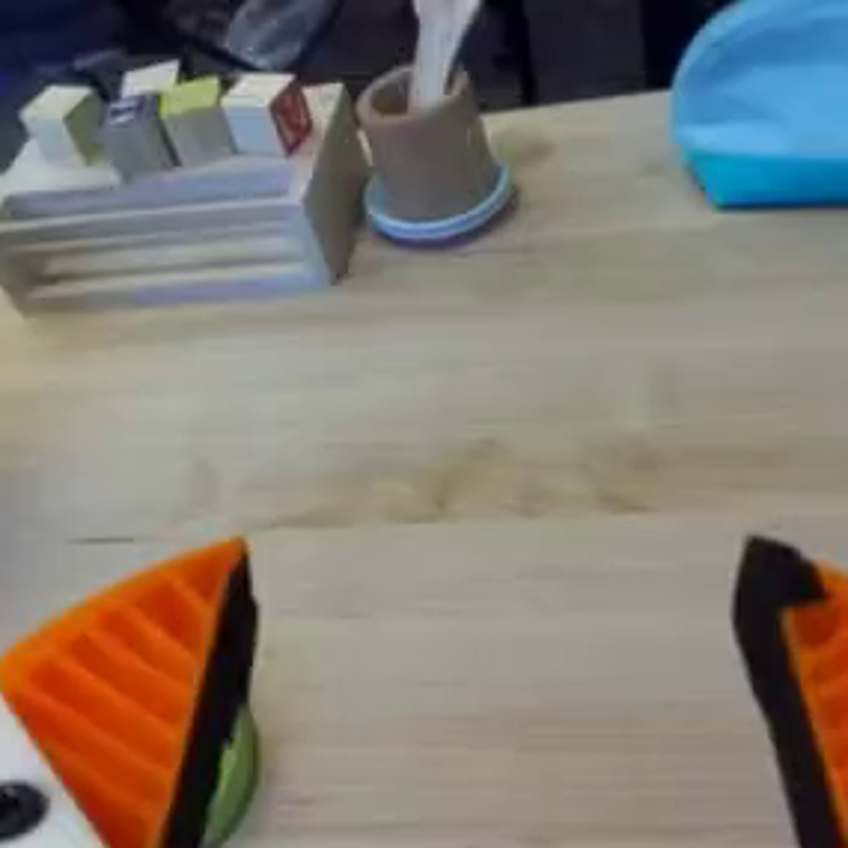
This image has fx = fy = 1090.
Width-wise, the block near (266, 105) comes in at 4.1 centimeters.
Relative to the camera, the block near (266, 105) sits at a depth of 52.9 centimeters.
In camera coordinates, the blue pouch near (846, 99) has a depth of 49.7 centimeters.
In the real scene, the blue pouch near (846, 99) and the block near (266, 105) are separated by 27.3 centimeters, point to point.
